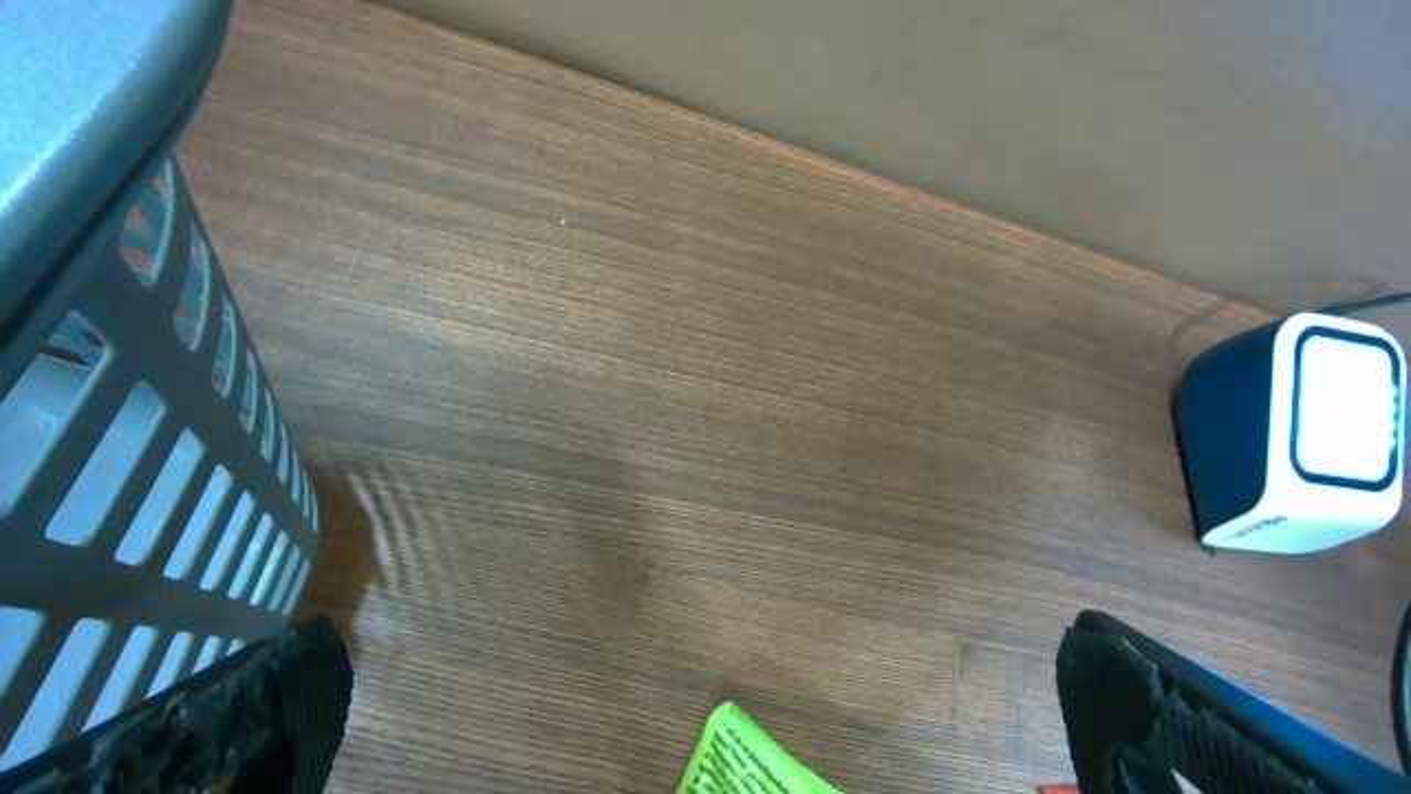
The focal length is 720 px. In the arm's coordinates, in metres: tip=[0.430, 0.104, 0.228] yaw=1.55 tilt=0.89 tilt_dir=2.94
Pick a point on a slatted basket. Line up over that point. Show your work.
Slatted basket: at (133, 508)
Going straight down, the gripper lands at: (580, 693)
Offset right in the image ≈ -0.102 m
Offset up in the image ≈ 0.028 m
Image right, in the arm's axes = (cos(yaw), sin(yaw)) = (cos(1.55), sin(1.55)) = (0.021, 1.000)
Image up, in the arm's axes = (-sin(yaw), cos(yaw)) = (-1.000, 0.021)
Move = offset right × image right + offset up × image up = -0.102 × (0.021, 1.000) + 0.028 × (-1.000, 0.021) = (-0.030, -0.101) m
Goal = tip + move = (0.430, 0.104) + (-0.030, -0.101) = (0.400, 0.003) m
Length of the move = √((-0.030)² + (-0.101)²) = 0.105 m
Already lined up (within 0.02 m)? 0.105 ≥ 0.02, so no
